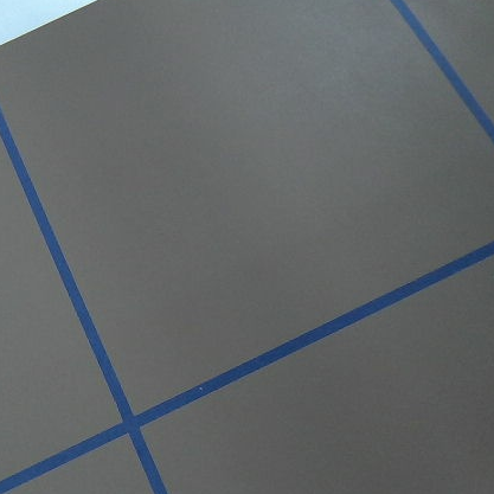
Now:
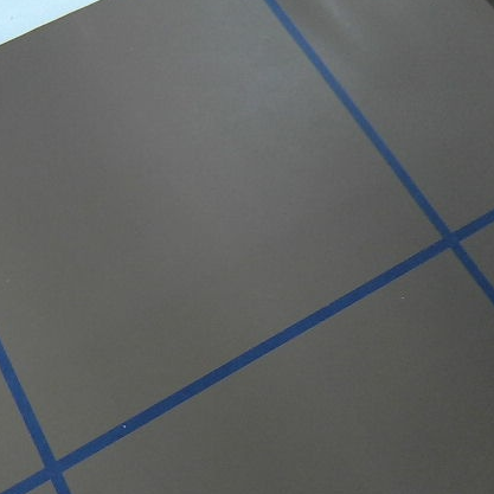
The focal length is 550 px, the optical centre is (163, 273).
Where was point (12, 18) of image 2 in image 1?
out of view
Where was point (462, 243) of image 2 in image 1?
out of view
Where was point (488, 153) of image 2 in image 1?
out of view
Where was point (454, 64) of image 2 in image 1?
out of view
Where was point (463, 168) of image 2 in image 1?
out of view
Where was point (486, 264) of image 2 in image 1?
out of view
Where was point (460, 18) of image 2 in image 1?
out of view
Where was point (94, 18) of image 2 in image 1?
out of view
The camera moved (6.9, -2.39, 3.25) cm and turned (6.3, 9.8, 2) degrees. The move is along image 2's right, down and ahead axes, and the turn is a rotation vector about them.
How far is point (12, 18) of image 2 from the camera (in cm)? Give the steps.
Same point in image 1: out of view, so can't triangulate
Depth by eye ≈ 56.9 cm
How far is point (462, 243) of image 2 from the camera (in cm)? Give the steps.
Same point in image 1: out of view, so can't triangulate
Depth by eye ≈ 51.4 cm
